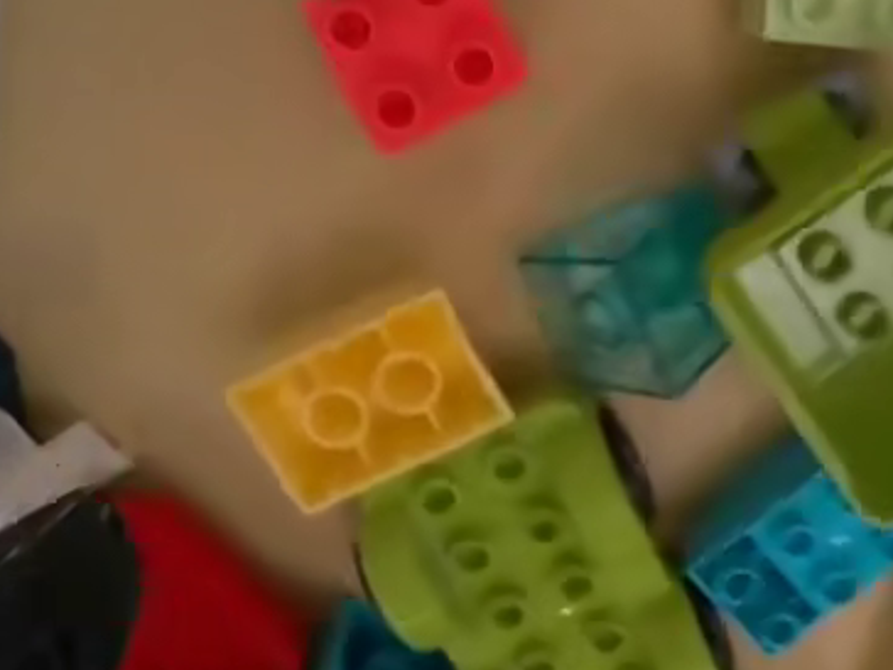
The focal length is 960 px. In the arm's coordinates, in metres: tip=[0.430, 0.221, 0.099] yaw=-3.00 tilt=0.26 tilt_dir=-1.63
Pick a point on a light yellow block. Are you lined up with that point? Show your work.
Light yellow block: pixel (374, 403)
Where the gripper would land: (564, 261)
Gap right in the image ~ -0.039 m
Gap up in the image ~ -0.026 m
Image right, in the arm's axes = (cos(yaw), sin(yaw)) = (cos(-3.00), sin(-3.00)) = (-0.990, -0.141)
Image up, in the arm's axes = (-sin(yaw), cos(yaw)) = (0.141, -0.990)
Move = gap right * image right + gap up * image up = -0.039 * (-0.990, -0.141) + (-0.026) * (0.141, -0.990) = (0.035, 0.031) m
Target = tip + move = (0.430, 0.221) + (0.035, 0.031) = (0.465, 0.252) m
Length of the move = sqrt(0.035**2 + 0.031**2) = 0.047 m
Lined up (within 0.02 m)? 0.047 >= 0.02, so no
